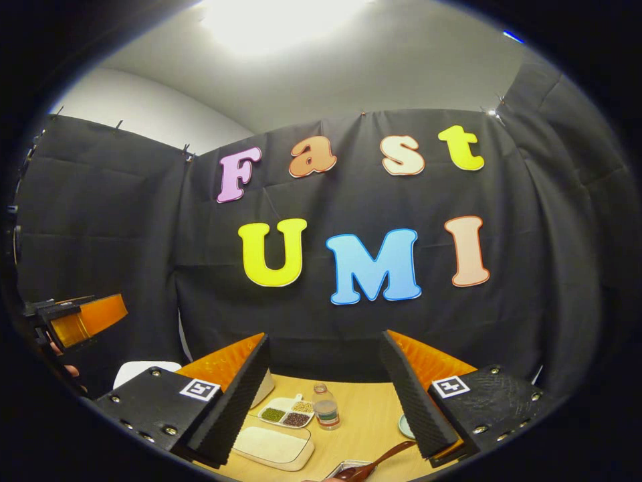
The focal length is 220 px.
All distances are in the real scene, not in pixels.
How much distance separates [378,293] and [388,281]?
0.064 m

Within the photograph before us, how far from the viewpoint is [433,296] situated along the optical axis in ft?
2.237

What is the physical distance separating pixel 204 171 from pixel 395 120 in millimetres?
1086

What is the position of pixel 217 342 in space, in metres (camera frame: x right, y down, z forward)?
(-0.524, 0.575, 0.879)

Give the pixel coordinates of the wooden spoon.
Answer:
(386, 456)

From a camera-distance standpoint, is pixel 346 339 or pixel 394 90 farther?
pixel 394 90

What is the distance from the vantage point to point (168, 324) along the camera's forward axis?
88.3cm

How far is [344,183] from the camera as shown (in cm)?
87.3

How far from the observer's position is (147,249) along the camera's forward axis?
906 mm

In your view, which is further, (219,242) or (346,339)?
(219,242)

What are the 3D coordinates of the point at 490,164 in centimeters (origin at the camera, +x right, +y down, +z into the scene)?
(75.8, -39.6, 67.9)

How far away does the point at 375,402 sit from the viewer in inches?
18.33

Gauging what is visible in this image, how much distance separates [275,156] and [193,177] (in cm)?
52.4

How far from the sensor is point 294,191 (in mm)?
923

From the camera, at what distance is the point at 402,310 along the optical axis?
706 millimetres

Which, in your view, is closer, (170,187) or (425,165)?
(425,165)

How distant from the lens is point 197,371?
3.14 inches

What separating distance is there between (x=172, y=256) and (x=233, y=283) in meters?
0.441
